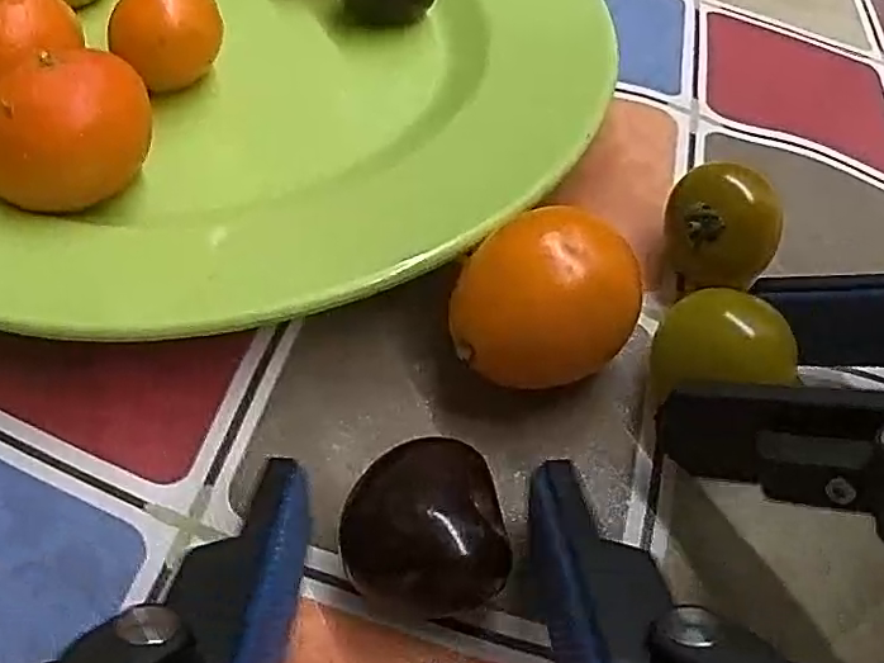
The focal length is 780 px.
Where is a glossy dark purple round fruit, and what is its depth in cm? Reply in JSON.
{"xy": [422, 517], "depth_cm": 10.9}
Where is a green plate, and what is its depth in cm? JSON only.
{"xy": [331, 162], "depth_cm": 18.0}
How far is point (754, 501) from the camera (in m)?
0.135
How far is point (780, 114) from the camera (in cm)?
21.6
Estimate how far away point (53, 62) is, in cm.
14.9
